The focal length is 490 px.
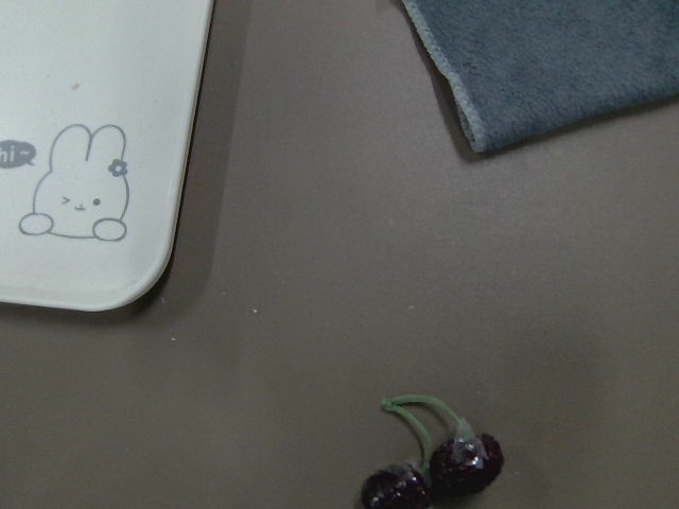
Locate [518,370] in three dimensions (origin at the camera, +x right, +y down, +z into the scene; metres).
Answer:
(0.079, 0.053, 0.219)

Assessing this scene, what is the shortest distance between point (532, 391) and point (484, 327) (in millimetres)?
34

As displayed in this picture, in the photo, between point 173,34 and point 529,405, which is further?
point 173,34

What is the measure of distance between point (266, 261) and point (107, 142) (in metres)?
0.110

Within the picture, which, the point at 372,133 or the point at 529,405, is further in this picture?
the point at 372,133

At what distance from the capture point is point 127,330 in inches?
9.49

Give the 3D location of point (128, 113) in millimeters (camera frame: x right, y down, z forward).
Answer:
(-114, -75, 264)

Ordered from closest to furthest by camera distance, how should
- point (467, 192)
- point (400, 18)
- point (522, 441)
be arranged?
point (522, 441) → point (467, 192) → point (400, 18)

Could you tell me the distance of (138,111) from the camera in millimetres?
263

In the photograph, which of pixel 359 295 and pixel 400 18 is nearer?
pixel 359 295

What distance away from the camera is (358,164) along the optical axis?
0.246 m

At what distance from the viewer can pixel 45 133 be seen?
0.875ft

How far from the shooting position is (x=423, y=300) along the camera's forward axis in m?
0.229

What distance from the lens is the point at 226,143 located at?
25.6 centimetres

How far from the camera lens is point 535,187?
0.769 feet

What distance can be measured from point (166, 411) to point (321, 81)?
0.598ft

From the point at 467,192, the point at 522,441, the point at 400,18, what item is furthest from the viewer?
the point at 400,18

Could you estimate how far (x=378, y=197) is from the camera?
24.1 cm

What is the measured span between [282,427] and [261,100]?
0.165m

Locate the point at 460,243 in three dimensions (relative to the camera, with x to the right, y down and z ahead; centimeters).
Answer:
(5.7, -0.4, 23.3)

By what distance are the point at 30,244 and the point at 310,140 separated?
15.5 cm

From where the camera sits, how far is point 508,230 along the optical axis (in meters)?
0.232

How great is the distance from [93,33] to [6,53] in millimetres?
53
